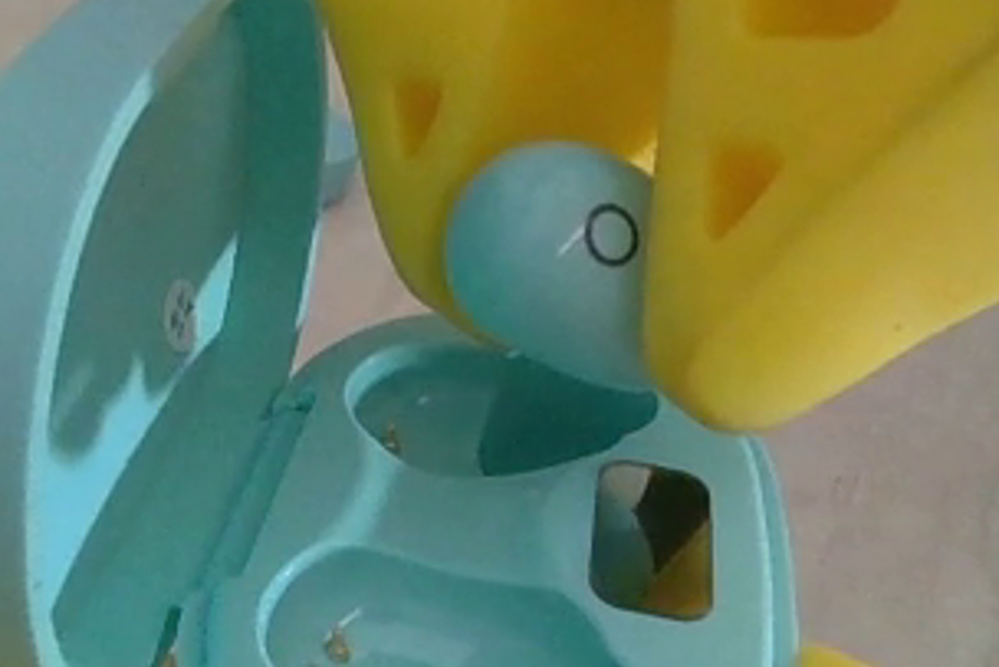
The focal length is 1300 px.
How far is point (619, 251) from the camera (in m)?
0.087
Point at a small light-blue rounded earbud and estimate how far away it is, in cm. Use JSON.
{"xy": [550, 257], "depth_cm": 8.6}
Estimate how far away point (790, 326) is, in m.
0.083
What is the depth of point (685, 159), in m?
0.081
